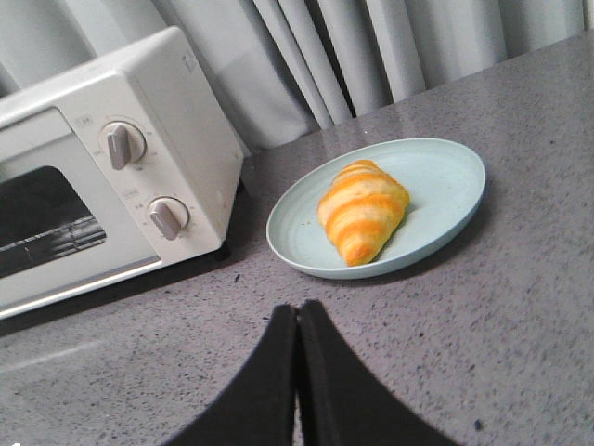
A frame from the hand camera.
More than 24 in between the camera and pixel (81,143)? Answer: Nope
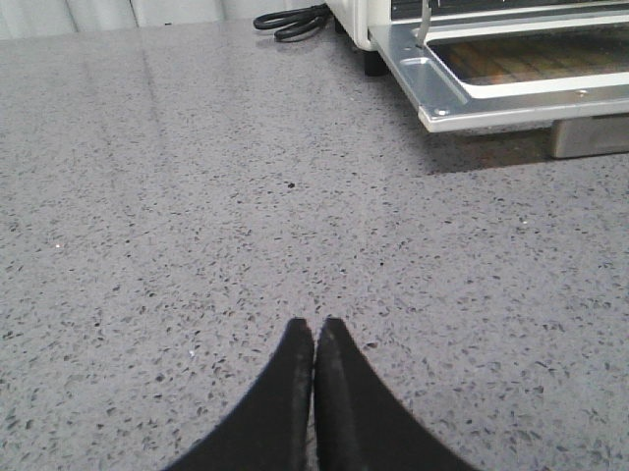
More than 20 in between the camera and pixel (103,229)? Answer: Nope
